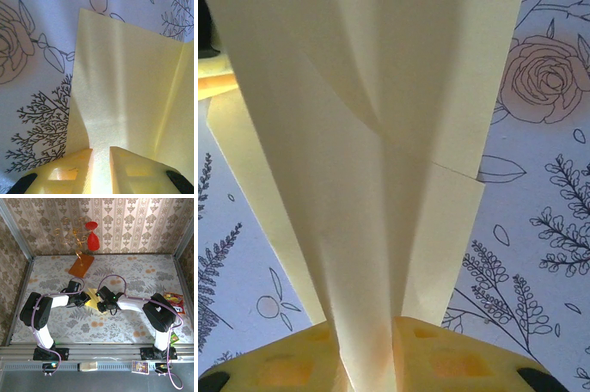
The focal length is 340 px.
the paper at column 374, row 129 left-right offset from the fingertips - right by 0.001 m
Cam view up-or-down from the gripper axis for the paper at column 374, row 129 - up
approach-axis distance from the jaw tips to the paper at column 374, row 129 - 0.027 m
